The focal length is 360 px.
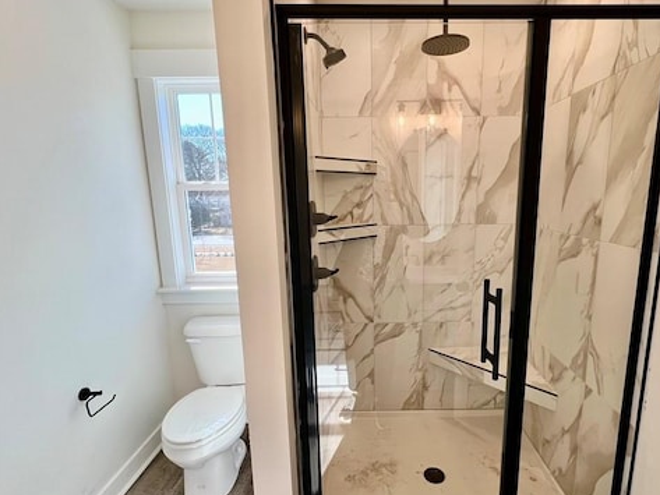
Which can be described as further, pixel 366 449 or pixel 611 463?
pixel 366 449

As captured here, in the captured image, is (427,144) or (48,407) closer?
(48,407)

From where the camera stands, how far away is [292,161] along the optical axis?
1.20 meters

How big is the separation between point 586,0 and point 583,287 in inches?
51.1

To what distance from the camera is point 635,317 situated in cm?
113

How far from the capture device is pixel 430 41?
1861 mm

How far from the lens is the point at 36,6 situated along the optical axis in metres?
1.63

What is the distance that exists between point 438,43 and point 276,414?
1880 mm

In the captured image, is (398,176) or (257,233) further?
(398,176)

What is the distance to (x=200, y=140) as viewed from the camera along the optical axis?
2.37m

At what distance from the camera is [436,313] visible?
229cm

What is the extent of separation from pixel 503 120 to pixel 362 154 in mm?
858

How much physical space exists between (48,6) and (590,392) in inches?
110

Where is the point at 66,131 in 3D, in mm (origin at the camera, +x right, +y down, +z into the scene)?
(-1123, -500, 1741)

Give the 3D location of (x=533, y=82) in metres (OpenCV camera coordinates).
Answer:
(0.67, -0.53, 1.10)

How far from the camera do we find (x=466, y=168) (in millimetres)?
2127

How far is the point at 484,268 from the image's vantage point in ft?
7.13

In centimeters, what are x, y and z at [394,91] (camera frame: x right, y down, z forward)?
(40, -93, 213)

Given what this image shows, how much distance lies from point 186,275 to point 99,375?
28.6 inches

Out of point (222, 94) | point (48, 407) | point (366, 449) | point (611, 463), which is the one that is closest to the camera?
point (222, 94)

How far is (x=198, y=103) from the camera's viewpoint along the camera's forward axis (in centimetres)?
233

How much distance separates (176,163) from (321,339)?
1486 millimetres

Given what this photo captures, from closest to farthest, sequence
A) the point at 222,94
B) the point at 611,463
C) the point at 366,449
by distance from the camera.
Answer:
the point at 222,94, the point at 611,463, the point at 366,449
